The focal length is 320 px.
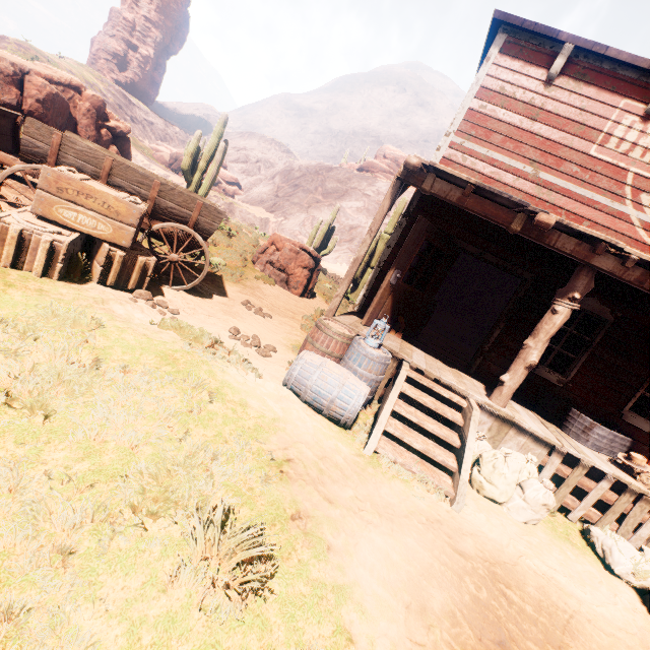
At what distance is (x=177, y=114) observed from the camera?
66688 millimetres

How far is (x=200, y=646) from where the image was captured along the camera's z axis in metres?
1.71

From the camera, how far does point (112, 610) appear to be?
170 cm

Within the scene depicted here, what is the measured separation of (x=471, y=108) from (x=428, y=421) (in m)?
6.15

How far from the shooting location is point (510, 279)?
44.8 ft

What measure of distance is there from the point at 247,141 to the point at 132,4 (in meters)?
23.5

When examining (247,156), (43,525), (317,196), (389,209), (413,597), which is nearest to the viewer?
(43,525)

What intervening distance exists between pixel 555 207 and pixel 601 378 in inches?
136

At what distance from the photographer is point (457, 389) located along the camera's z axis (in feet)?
17.3

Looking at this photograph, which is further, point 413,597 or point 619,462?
point 619,462

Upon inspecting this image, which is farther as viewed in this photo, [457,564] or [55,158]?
[55,158]

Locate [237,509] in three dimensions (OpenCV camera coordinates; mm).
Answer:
(-658, 1381, 2436)

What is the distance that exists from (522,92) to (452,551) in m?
7.74

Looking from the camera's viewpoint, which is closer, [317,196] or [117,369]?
[117,369]

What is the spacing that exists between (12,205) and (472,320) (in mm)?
14687

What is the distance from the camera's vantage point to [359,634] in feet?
6.77

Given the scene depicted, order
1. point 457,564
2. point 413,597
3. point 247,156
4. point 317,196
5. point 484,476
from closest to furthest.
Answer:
point 413,597, point 457,564, point 484,476, point 317,196, point 247,156

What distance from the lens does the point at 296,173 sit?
48.6 metres

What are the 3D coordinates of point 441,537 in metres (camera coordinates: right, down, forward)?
(1.14, 2.08, 3.17)

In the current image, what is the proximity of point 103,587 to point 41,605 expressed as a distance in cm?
26

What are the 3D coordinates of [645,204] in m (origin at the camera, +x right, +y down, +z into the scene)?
(5.81, -2.18, 5.89)

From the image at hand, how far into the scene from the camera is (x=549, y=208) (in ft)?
20.6

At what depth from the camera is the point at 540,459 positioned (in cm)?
505
